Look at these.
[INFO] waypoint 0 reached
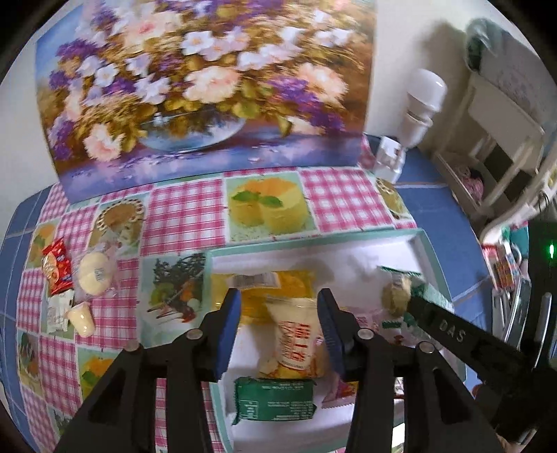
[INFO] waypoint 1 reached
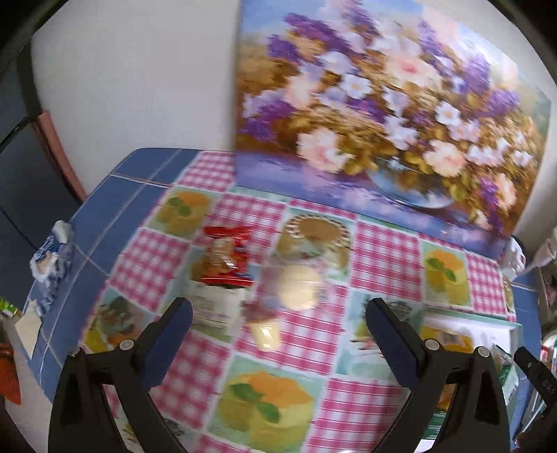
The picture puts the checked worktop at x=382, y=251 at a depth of 12.3 inches.
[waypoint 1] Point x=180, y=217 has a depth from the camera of 14.3 inches.
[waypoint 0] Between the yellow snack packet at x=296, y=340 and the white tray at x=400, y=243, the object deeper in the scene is the white tray.
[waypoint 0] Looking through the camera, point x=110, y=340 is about 7.3 inches away.
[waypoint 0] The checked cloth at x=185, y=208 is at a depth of 11.5 inches.
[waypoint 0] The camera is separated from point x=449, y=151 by 17.0 inches.
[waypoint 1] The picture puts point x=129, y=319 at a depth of 9.8 inches.
